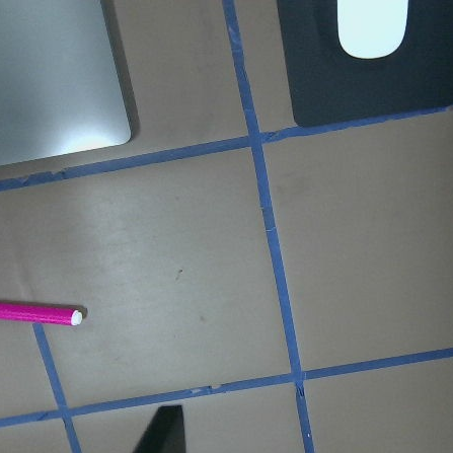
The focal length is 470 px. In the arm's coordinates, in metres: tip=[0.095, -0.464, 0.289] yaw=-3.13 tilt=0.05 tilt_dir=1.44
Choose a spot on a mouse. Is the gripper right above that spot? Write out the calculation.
Mouse: pixel (374, 28)
Going straight down, the gripper lands at: (304, 254)
Offset right in the image ≈ 0.062 m
Offset up in the image ≈ 0.196 m
Image right, in the arm's axes = (cos(yaw), sin(yaw)) = (cos(-3.13), sin(-3.13)) = (-1.000, -0.012)
Image up, in the arm's axes = (-sin(yaw), cos(yaw)) = (0.012, -1.000)
Move = offset right × image right + offset up × image up = 0.062 × (-1.000, -0.012) + 0.196 × (0.012, -1.000) = (-0.060, -0.197) m
Goal = tip + move = (0.095, -0.464) + (-0.060, -0.197) = (0.035, -0.661) m
Distance to move = √((-0.060)² + (-0.197)²) = 0.206 m
Lined up (within 0.02 m)? 0.206 ≥ 0.02, so no
